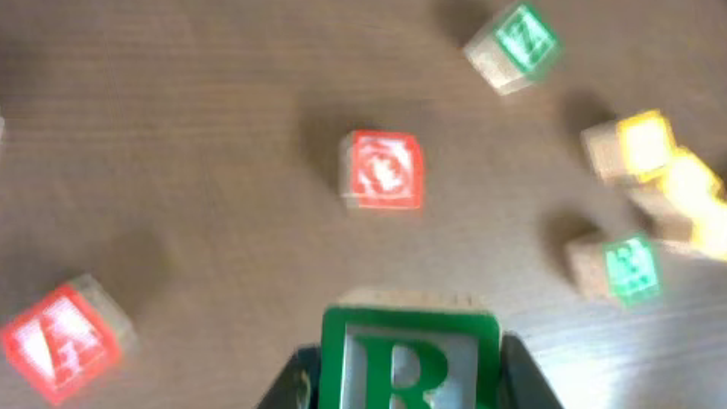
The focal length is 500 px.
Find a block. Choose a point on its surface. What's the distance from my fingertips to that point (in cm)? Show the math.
Where the fingertips would meet: at (391, 374), depth ~ 9.5 cm
Block: at (514, 49), depth ~ 26.1 cm
Forward = object depth - fingertip depth = 26.1 - 9.5 = 16.6 cm
Right of the fingertips ~ 6.3 cm
Down from the fingertips ~ -11.3 cm
Straight-line distance = sqrt(forward**2 + right**2 + down**2) = sqrt(16.6**2 + 6.3**2 + (-11.3)**2) = 21.0 cm
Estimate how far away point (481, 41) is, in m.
0.270
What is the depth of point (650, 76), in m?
0.324
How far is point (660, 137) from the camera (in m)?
0.284
